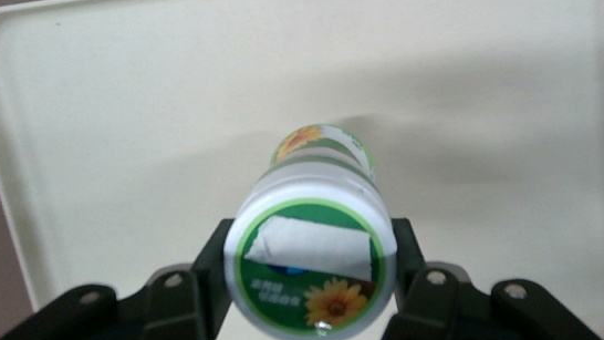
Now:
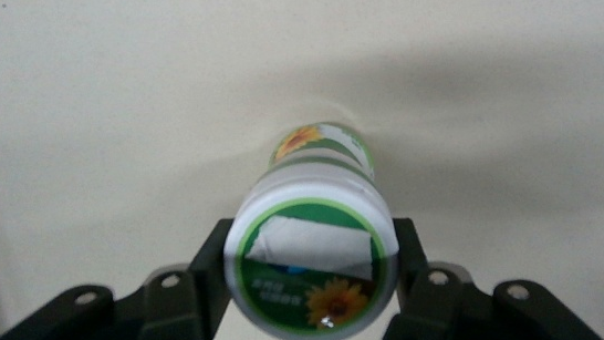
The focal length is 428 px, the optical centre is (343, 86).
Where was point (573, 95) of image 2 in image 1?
[518, 106]
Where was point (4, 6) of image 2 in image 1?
[58, 24]
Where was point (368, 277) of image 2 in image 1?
moved
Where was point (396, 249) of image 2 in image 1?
on the gripper
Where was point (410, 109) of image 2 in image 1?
[384, 114]
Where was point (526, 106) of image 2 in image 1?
[478, 115]
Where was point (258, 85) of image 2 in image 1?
[260, 93]
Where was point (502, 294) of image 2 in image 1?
on the gripper
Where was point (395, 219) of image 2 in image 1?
on the gripper
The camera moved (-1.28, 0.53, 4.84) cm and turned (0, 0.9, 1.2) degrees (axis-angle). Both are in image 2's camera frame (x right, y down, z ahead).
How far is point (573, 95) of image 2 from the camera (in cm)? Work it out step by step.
Match in image 1: (518, 106)
Lens distortion: small
With the camera's turn undone = (518, 106) rotated by (0, -0.9, -1.2) degrees = (511, 102)
Parallax in x = 511 - 573 = -62 px
Pixels from centre = 511 - 343 = 168 px
Depth = (focal length · move right - pixels from centre · move ahead) / parallax = (428 · (-1.28) - 168 · 4.84) / (-62) = (-547.84 - 813.12) / (-62) = -1360.96 / (-62) = 22.0 cm
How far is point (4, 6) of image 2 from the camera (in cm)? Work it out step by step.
Match in image 1: (58, 24)
Lens distortion: small
With the camera's turn undone = (58, 24) rotated by (0, -0.9, -1.2) degrees = (47, 29)
Parallax in x = 47 - 4 = 43 px
Pixels from centre = 47 - 343 = -296 px
Depth = (focal length · move right - pixels from centre · move ahead) / parallax = (428 · (-1.28) - (-296) · 4.84) / 43 = (-547.84 - (-1432.64)) / 43 = 884.8 / 43 = 20.6 cm
